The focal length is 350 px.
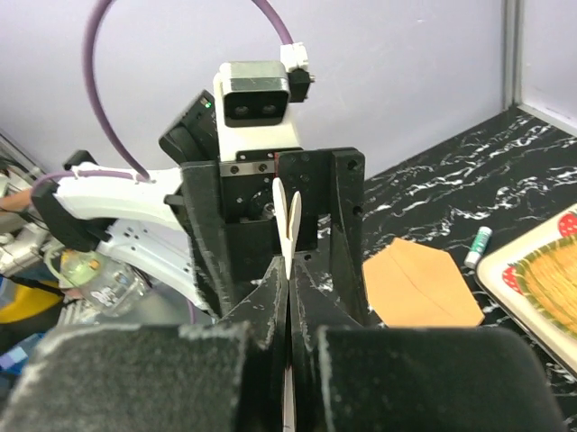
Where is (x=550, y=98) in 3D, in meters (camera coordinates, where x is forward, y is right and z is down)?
(0.770, 0.570, -0.268)

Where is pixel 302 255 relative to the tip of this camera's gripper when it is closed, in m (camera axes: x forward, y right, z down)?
(0.131, 0.010, 0.009)

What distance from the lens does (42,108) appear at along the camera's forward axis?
65.8cm

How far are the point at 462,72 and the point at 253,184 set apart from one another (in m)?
0.760

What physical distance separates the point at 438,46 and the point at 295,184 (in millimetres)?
684

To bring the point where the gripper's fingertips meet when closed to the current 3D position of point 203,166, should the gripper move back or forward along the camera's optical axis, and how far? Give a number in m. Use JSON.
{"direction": "forward", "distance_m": 0.077}

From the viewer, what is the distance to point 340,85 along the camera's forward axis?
752 mm

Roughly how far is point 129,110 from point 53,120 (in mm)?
144

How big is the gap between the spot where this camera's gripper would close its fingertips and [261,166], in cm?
11.1

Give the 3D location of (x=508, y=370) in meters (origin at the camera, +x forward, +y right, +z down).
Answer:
(0.032, 0.020, 0.014)

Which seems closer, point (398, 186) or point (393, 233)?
point (393, 233)

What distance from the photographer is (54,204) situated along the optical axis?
0.446 m

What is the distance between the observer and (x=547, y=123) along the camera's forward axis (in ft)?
2.497

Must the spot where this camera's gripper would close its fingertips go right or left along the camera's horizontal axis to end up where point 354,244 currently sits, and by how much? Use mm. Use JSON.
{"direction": "right", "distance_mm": 43}

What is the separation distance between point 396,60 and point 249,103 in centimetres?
63.7

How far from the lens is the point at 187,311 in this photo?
31.37 inches

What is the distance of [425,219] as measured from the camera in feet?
2.342

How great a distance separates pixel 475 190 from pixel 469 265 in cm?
19.3

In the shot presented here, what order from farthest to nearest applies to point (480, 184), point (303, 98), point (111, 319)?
point (111, 319)
point (480, 184)
point (303, 98)

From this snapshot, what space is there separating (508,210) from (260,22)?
57.6 cm

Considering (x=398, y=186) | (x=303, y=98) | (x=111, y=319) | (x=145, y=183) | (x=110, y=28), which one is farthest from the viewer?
(x=111, y=319)

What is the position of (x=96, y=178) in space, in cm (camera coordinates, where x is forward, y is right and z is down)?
(44.0, -24.5, -5.2)

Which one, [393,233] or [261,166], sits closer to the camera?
[261,166]

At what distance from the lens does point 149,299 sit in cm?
87.8

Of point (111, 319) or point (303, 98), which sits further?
point (111, 319)

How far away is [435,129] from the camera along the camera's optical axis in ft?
2.877

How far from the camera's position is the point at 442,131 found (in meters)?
0.885
